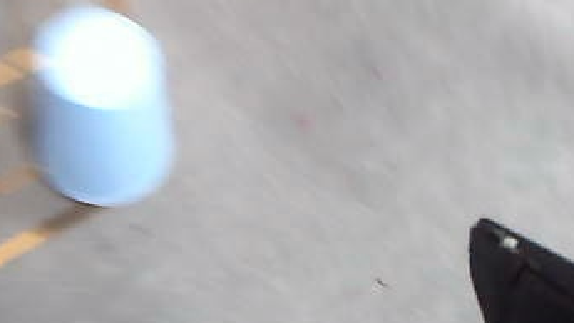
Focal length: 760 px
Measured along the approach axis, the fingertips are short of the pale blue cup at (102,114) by 250 mm.
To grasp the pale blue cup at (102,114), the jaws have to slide left.
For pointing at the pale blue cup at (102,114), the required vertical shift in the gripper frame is down.
